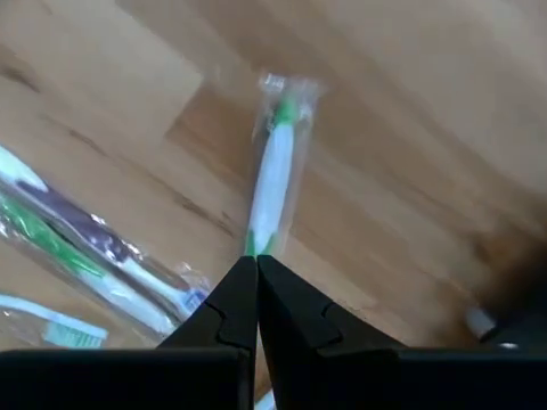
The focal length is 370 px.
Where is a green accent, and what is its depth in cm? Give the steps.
Pixel: (25, 220)
Edges: (2, 202), (88, 273)
Span in the image = √((88 - 2)² + (273 - 202)²) = 112 px
Actual span ≈ 5.4 cm
Depth = focal length × actual span / span in the image = 370 × 5.4 / 112 = 17.8 cm
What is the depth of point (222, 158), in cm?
17.2
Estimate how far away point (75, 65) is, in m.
0.16
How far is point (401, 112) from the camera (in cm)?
16.1
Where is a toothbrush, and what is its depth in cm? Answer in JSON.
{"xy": [67, 331], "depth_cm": 21.0}
